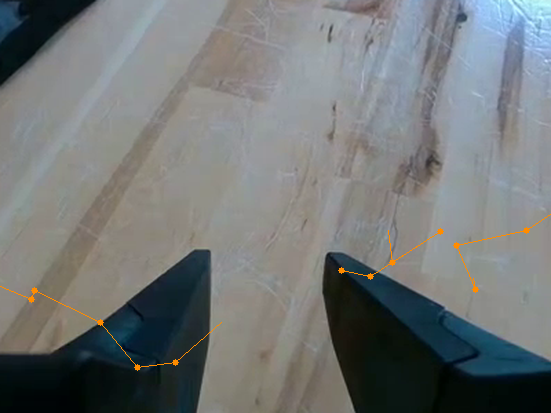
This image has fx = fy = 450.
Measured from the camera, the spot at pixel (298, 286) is 18.4 cm away.
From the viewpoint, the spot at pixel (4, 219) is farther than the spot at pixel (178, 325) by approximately 12.2 cm.
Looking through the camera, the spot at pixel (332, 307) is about 9.9 cm away.
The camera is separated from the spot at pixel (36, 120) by 22.3 cm.
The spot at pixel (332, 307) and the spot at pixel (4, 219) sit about 16.8 cm from each other.
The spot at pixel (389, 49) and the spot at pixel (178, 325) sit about 22.3 cm from each other.
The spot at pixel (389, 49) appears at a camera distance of 25.3 cm.
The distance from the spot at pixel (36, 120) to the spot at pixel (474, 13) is 25.4 cm.
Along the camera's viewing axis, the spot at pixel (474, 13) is 26.9 cm out.
